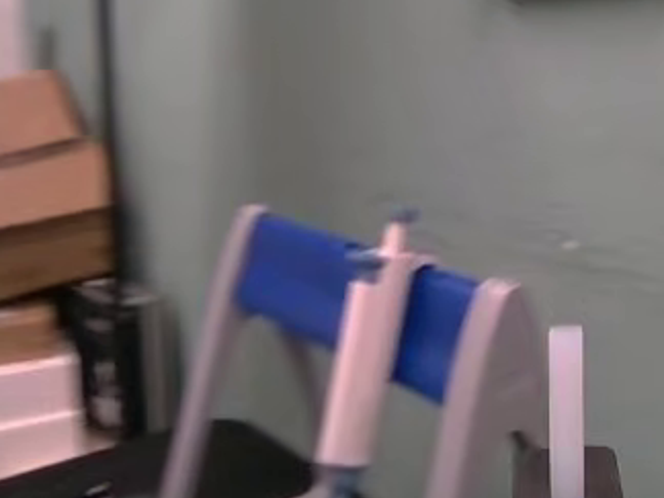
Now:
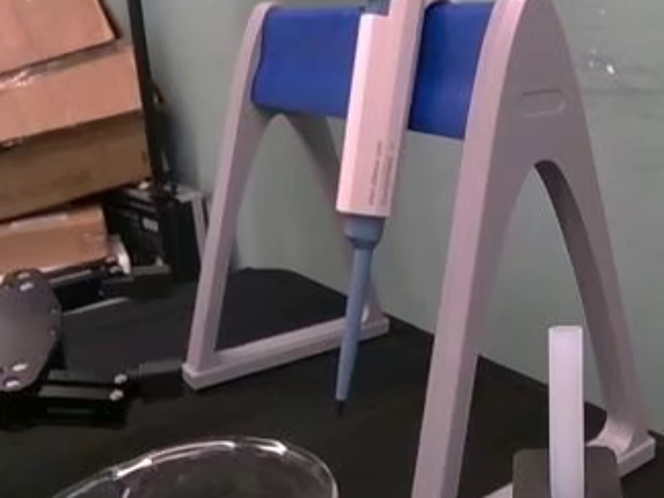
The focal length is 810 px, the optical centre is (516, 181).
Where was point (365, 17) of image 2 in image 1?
[357, 285]
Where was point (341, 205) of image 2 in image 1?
[326, 453]
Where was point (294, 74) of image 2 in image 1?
[279, 289]
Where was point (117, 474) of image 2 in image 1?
out of view
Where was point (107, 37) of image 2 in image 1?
[72, 135]
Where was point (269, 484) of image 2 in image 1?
out of view
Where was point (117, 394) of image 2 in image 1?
out of view
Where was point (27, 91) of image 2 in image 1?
out of view
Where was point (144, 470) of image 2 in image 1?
out of view
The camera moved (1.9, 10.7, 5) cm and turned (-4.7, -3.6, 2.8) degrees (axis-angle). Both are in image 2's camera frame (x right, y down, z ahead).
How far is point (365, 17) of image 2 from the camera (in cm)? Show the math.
Same point in image 1: (357, 285)
Lens distortion: small
Without the rotation = (357, 285) rotated by (4.7, 3.6, -2.8) degrees = (414, 224)
Disparity in y = 224 - 17 = 207 px
Pixels from centre = 224 - 181 = 43 px
Depth = (focal length × move down - pixels from centre × move ahead) / disparity = (810 × 10.7 - 43 × 5) / 207 = (8667 - 215) / 207 = 8452 / 207 = 40.8 cm
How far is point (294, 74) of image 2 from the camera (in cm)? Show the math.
Same point in image 1: (279, 289)
Lens distortion: small
Without the rotation = (279, 289) rotated by (4.7, 3.6, -2.8) degrees = (339, 231)
Disparity in y = 231 - 74 = 157 px
Pixels from centre = 231 - 181 = 50 px
Depth = (focal length × move down - pixels from centre × move ahead) / disparity = (810 × 10.7 - 50 × 5) / 157 = (8667 - 250) / 157 = 8417 / 157 = 53.6 cm
